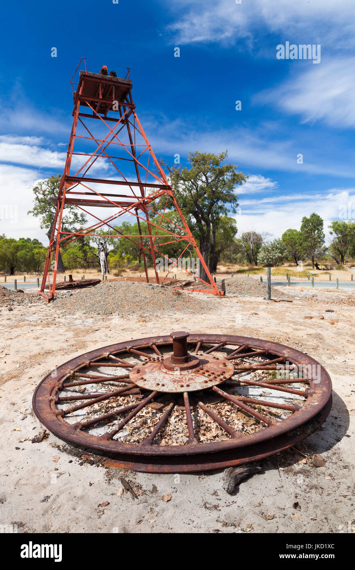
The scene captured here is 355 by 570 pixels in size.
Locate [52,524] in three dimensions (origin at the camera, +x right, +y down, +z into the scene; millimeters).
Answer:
(-894, 1711, 2092)

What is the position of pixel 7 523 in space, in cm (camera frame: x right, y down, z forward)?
(-123, 173, 212)

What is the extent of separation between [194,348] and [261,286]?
13406mm

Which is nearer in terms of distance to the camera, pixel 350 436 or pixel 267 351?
pixel 350 436

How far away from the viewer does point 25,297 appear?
1438 centimetres

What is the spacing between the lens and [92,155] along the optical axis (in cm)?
1012

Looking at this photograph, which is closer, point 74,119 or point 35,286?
point 74,119

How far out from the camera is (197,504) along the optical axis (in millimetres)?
2230

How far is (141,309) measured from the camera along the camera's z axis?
10133mm

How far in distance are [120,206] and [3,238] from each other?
41566mm

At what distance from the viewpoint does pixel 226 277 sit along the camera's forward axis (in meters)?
28.0

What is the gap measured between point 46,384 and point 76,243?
3977cm

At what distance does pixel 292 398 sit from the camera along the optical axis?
12.3 feet

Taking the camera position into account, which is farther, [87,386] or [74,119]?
[74,119]

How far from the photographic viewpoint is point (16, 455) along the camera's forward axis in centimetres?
290

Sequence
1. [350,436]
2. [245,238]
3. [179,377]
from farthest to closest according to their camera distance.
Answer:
[245,238], [179,377], [350,436]

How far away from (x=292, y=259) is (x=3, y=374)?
45575 mm

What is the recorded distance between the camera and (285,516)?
2092 millimetres

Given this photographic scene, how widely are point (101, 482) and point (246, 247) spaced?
149 feet

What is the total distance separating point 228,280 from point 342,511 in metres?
18.5

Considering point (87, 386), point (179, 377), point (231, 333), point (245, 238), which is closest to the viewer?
point (179, 377)

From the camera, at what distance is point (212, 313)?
10062 mm

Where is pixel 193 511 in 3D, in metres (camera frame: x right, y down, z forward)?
(0.12, 1.68, 2.17)
